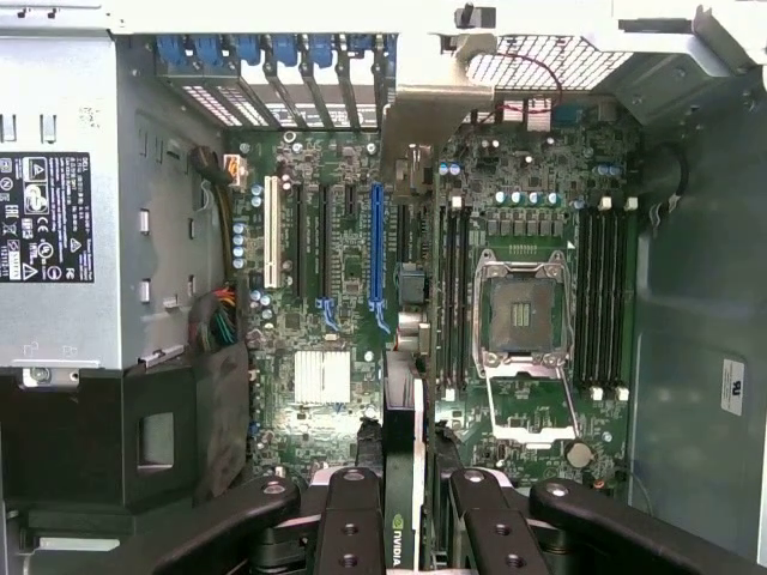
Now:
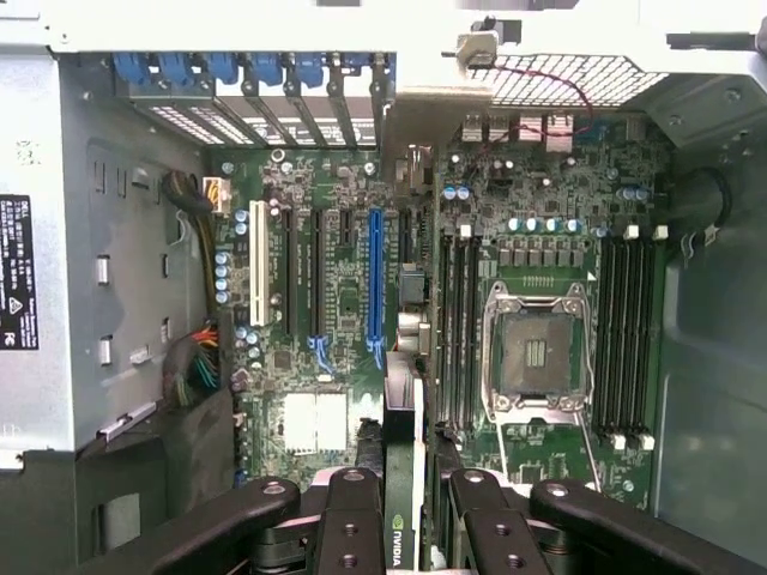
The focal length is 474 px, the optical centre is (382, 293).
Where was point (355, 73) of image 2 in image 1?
[359, 56]
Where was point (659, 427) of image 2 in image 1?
[634, 381]
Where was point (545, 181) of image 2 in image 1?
[528, 159]
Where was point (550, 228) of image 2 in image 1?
[533, 201]
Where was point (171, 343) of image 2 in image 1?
[196, 297]
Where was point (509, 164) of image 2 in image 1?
[496, 144]
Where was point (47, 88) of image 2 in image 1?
[105, 64]
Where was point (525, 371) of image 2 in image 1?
[512, 331]
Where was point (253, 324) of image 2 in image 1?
[267, 286]
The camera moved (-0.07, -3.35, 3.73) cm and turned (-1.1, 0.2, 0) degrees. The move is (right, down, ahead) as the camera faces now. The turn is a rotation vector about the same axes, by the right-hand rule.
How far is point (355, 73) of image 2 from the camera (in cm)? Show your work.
Same point in image 1: (359, 56)
Lens distortion: small
Without the rotation = (359, 56) rotated by (1.1, -0.2, 0) degrees = (357, 44)
Shift in y = 44 − 73 = -29 px
Pixels from centre = 44 − 293 = -249 px
Depth = (focal length × move down − pixels from centre × move ahead) / shift = (474 × (-3.35) − (-249) × 3.73) / (-29) = (-1587.9 − (-928.77)) / (-29) = -659.13 / (-29) = 22.7 cm
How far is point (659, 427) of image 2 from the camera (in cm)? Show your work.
Same point in image 1: (634, 381)
Lens distortion: small
Without the rotation = (634, 381) rotated by (1.1, -0.2, 0) degrees = (631, 371)
Shift in y = 371 − 427 = -56 px
Pixels from centre = 371 − 293 = 78 px
Depth = (focal length × move down − pixels from centre × move ahead) / shift = (474 × (-3.35) − 78 × 3.73) / (-56) = (-1587.9 − 290.94) / (-56) = -1878.84 / (-56) = 33.6 cm
